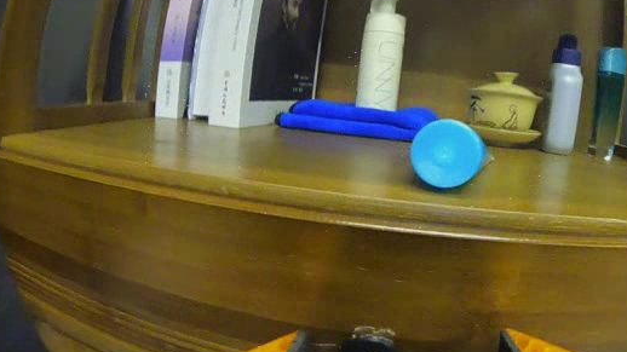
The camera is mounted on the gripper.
| camera depth of the point at x=602, y=230 (millimetres) | 125 |
| the blue cup at x=448, y=153 distance from lens (millimetres) | 161 |
| point-to-point distance the blue cup at x=448, y=153–the drawer at x=393, y=301 (millimetres) | 75 |
| camera-to-point at x=339, y=132 distance (millimetres) | 349 |
| nearer the camera, the drawer at x=393, y=301 or the point at x=412, y=24 | drawer at x=393, y=301 |
| spatial distance the point at x=291, y=341 to the point at x=481, y=63 (millimetres) | 448 |
